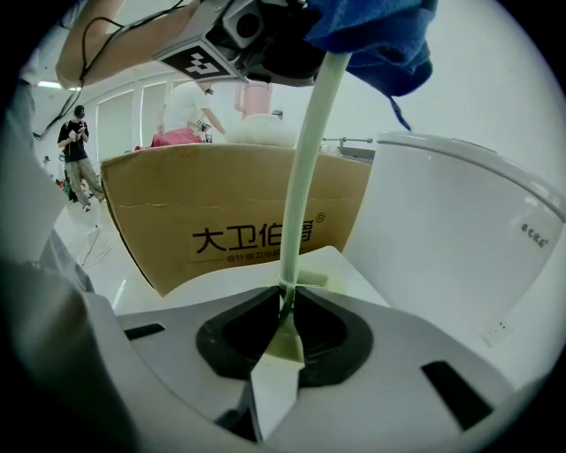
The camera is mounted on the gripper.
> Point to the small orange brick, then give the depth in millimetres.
I don't see a small orange brick.
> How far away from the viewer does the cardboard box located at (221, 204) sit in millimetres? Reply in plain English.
287 mm or so.
